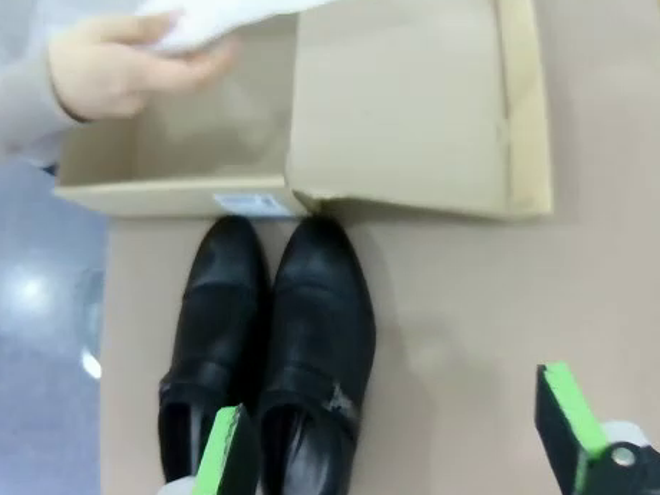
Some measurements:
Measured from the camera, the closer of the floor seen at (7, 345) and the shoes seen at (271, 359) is the shoes.
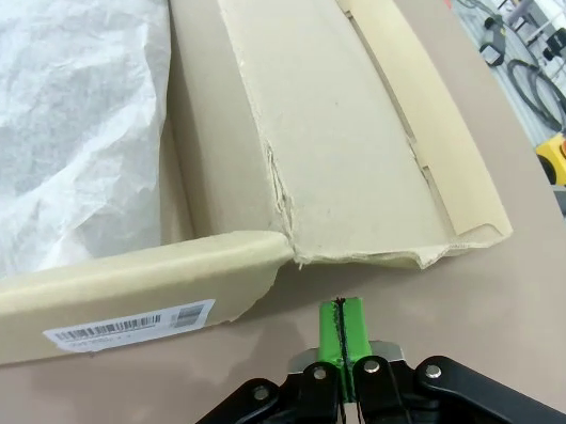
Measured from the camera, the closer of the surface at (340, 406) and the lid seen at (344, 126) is the surface at (340, 406).
